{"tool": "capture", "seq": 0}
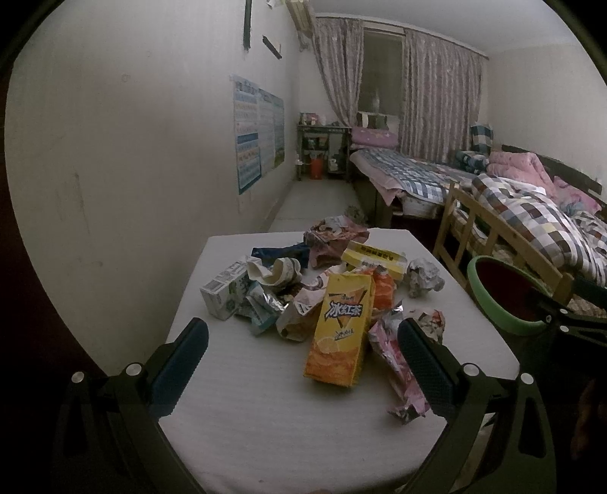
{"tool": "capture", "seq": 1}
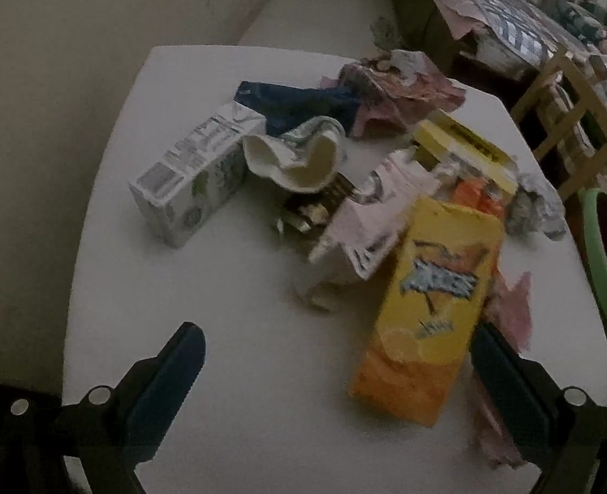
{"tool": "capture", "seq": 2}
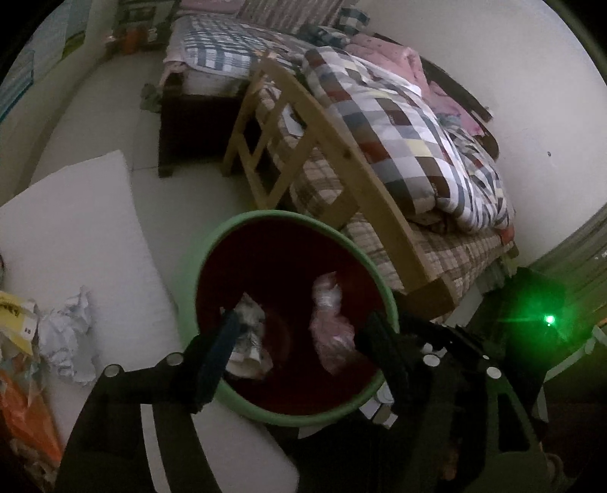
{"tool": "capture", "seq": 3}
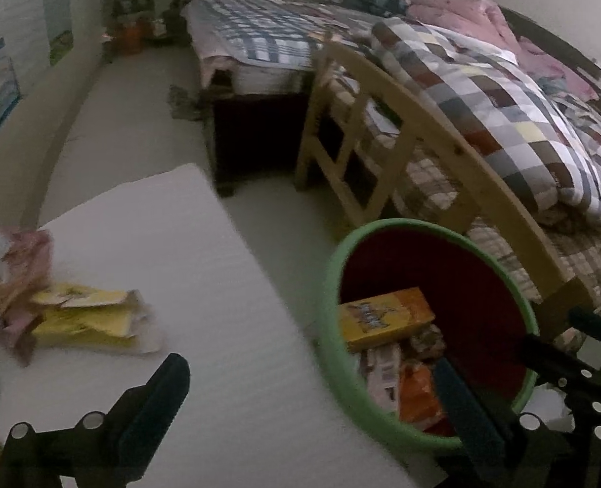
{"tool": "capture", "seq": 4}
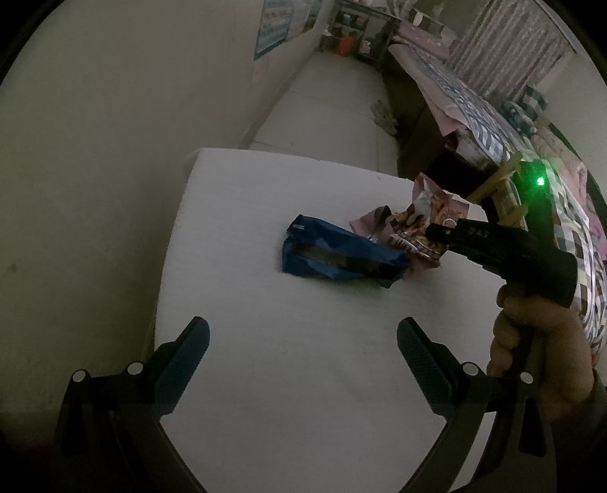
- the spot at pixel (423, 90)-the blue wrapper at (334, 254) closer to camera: The blue wrapper at (334, 254).
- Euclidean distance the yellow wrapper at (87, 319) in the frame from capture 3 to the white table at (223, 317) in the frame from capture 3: 12.2 cm.
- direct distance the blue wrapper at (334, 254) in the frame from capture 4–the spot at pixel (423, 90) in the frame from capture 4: 118.7 cm.
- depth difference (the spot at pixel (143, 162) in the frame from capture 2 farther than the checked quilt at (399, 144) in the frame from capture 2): 31.0 cm.
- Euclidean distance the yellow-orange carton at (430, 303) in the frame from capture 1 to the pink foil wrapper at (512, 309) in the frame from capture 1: 5.8 cm.
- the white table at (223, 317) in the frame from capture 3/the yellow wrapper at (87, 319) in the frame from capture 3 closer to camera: The yellow wrapper.
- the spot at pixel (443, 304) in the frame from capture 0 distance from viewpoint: 36.5 cm.
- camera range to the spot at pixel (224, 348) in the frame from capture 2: 9.4 cm.
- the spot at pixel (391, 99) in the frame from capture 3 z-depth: 49.0 cm.
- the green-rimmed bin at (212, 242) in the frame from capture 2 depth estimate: 20.9 cm.
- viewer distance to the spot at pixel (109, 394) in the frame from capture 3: 19.5 cm.
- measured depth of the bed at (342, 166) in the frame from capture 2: 36.7 cm.
